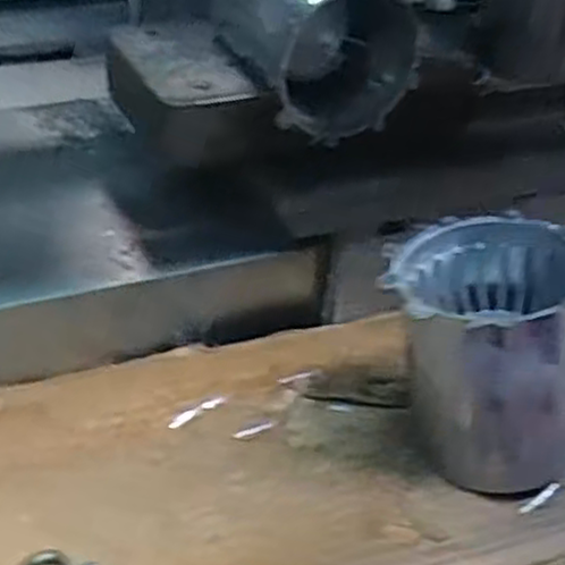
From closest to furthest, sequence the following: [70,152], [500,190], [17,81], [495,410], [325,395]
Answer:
1. [495,410]
2. [325,395]
3. [500,190]
4. [70,152]
5. [17,81]

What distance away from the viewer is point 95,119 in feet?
2.133

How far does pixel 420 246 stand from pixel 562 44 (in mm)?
248

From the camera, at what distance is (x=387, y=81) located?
21.04 inches

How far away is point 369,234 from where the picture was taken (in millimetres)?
527

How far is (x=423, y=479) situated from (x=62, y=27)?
99.9cm

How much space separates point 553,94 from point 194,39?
24.7cm

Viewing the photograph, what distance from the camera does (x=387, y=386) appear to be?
50.8 cm

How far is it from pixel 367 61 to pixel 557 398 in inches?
9.84

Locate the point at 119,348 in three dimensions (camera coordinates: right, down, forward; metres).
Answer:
(-0.099, 0.040, 0.517)

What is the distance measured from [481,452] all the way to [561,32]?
321 millimetres

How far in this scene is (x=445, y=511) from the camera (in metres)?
0.432

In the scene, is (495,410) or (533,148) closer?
(495,410)

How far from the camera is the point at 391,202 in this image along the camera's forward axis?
0.526m

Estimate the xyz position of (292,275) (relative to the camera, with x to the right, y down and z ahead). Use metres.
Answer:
(0.006, -0.005, 0.538)

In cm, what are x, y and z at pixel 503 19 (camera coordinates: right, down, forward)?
(15.0, -17.9, 59.4)

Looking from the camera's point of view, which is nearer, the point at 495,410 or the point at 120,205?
the point at 495,410

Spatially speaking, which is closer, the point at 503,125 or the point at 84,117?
the point at 503,125

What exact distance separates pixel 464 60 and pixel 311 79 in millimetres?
108

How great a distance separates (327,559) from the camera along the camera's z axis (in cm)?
40.4

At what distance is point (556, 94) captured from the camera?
59.6 centimetres

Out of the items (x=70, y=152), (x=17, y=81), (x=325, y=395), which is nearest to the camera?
(x=325, y=395)

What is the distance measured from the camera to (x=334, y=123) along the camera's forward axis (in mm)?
531
